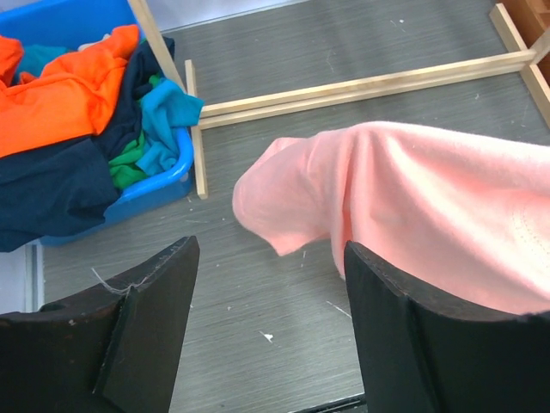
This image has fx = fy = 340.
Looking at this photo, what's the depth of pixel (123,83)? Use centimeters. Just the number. 42.7
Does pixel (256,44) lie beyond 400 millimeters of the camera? Yep
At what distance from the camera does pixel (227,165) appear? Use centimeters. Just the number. 56.7
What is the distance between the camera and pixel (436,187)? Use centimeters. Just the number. 18.9
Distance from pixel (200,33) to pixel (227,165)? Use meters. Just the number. 0.304
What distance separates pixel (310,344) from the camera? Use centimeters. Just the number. 46.8
